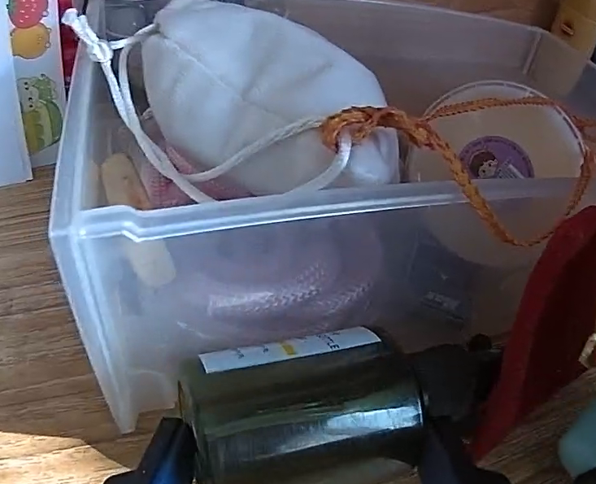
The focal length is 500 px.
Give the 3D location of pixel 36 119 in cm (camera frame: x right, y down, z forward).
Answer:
(-12.1, -6.0, 20.7)

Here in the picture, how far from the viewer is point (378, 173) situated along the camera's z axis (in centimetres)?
10.2

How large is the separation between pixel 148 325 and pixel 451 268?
7.8 cm

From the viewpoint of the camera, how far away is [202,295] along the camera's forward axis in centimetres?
10.7

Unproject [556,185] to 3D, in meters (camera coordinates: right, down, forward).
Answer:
(0.067, -0.016, 0.118)

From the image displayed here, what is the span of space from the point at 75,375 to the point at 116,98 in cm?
8.5

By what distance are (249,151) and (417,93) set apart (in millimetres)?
193

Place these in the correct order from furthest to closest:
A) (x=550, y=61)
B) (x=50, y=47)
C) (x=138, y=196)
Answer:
(x=550, y=61)
(x=50, y=47)
(x=138, y=196)

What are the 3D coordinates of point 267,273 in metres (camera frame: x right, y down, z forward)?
(-0.007, 0.007, 0.108)

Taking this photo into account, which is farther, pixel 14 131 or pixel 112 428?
pixel 14 131

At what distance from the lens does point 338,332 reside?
0.123 meters

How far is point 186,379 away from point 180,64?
0.080 metres

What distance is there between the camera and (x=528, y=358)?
0.111 metres

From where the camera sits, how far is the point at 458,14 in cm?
24.4

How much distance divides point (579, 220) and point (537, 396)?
5.0cm

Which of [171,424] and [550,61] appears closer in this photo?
[171,424]

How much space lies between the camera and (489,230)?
114 millimetres

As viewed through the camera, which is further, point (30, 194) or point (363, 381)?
point (30, 194)

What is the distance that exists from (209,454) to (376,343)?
1.89 inches

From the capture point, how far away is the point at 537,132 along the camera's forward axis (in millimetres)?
157

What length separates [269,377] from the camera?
0.341 feet

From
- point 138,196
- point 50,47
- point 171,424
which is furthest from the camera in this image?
point 50,47

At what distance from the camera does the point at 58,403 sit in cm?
13.5
